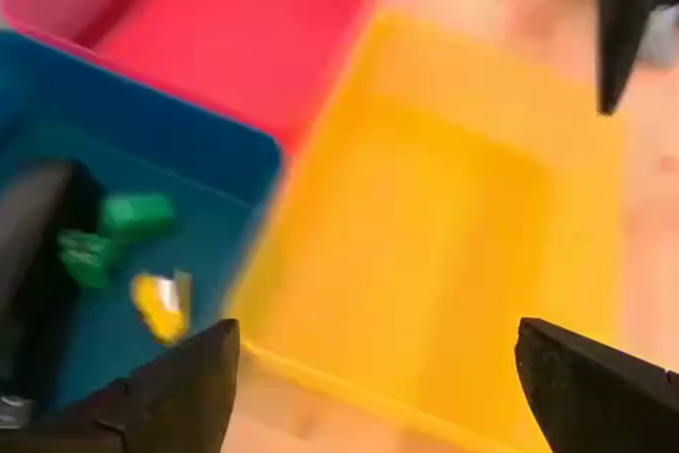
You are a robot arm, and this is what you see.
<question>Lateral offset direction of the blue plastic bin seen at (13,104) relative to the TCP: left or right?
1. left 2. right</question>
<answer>1. left</answer>
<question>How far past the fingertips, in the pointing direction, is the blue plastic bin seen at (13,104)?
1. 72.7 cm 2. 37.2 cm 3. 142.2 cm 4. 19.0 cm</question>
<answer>4. 19.0 cm</answer>
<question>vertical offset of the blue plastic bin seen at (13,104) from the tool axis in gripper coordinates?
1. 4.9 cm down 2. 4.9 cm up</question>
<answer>2. 4.9 cm up</answer>
